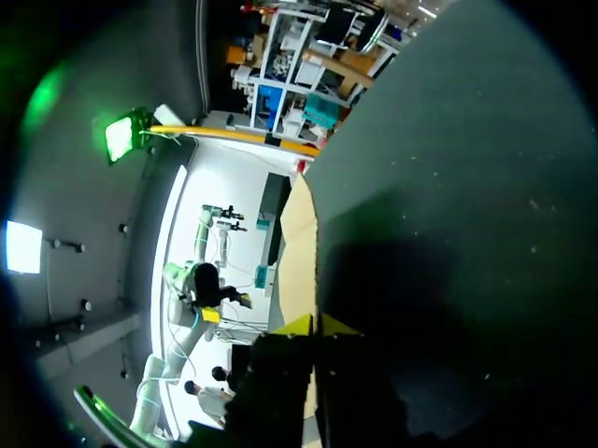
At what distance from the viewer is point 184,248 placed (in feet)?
9.035

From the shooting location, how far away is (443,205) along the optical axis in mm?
106

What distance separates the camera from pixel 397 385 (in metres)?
0.099

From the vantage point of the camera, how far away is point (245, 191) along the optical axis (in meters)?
3.154

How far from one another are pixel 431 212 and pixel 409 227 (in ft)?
0.075

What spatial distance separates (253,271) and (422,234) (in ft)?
10.179

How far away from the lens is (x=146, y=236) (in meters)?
2.446

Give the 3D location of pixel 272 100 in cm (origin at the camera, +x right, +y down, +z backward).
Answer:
(-60.6, -209.1, -233.8)

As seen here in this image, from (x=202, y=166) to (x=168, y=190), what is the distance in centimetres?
76.7

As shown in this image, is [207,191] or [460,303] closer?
[460,303]

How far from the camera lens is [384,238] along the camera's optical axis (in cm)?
16.5

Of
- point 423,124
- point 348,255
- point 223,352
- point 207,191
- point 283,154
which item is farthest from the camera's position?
point 283,154

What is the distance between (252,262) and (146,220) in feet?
6.906

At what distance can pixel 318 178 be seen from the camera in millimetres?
446

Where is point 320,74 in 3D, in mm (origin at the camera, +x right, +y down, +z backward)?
(100, -2061, -1780)

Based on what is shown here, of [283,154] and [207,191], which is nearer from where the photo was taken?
[207,191]

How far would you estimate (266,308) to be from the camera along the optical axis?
2.928 m

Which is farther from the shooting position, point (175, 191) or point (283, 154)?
point (283, 154)

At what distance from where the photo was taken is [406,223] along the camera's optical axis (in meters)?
0.140

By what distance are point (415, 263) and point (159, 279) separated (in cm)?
349.3

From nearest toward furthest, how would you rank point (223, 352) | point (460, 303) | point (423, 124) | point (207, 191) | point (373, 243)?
point (460, 303), point (423, 124), point (373, 243), point (223, 352), point (207, 191)

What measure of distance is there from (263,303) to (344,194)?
117.17 inches

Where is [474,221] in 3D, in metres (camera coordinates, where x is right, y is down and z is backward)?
(0.089, -0.010, -0.081)
